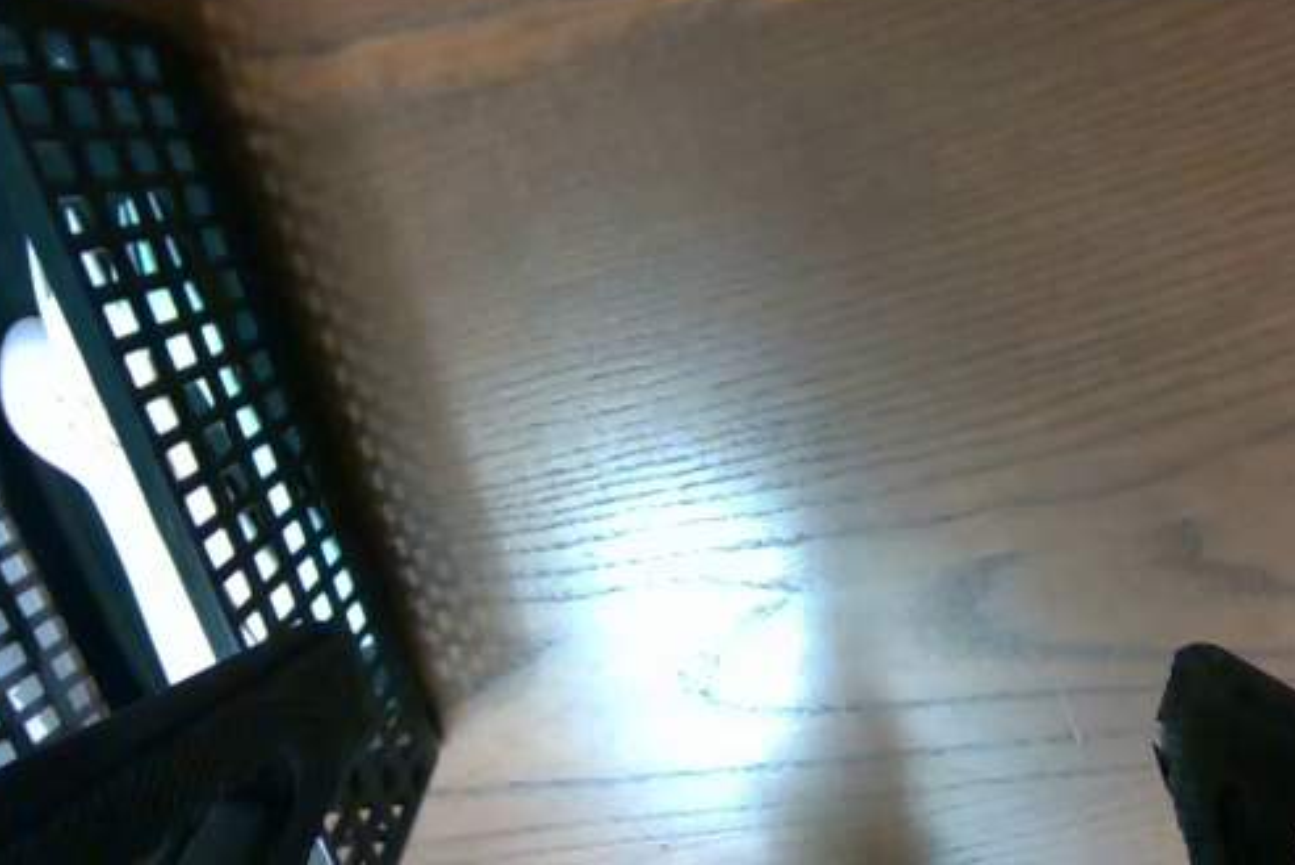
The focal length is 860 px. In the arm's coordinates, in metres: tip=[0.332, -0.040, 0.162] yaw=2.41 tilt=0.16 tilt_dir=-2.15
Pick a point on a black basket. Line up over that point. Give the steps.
Black basket: at (74, 164)
Going straight down, the gripper lands at: (770, 350)
Error right in the picture ≈ -0.156 m
Error up in the picture ≈ 0.055 m
Picture right, in the arm's axes = (cos(yaw), sin(yaw)) = (cos(2.41), sin(2.41)) = (-0.744, 0.668)
Picture up, in the arm's axes = (-sin(yaw), cos(yaw)) = (-0.668, -0.744)
Move = error right × picture right + error up × picture up = -0.156 × (-0.744, 0.668) + 0.055 × (-0.668, -0.744) = (0.079, -0.145) m
Target = tip + move = (0.332, -0.040) + (0.079, -0.145) = (0.411, -0.185) m
Distance to move = √(0.079² + (-0.145)²) = 0.165 m
Lined up to begin with (within 0.02 m)? 0.165 ≥ 0.02, so no
